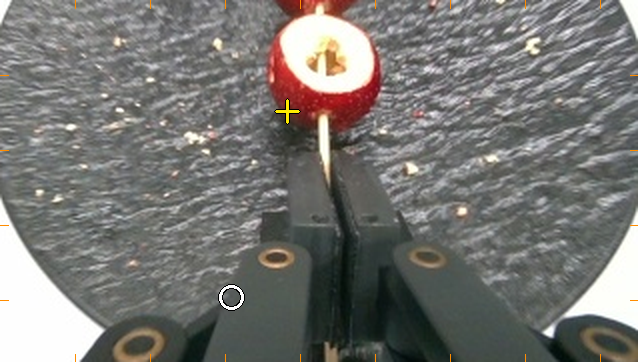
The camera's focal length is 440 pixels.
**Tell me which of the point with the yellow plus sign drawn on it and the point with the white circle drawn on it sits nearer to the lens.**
The point with the white circle drawn on it

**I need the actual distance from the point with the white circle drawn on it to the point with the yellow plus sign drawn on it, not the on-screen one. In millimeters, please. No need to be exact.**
About 53 mm

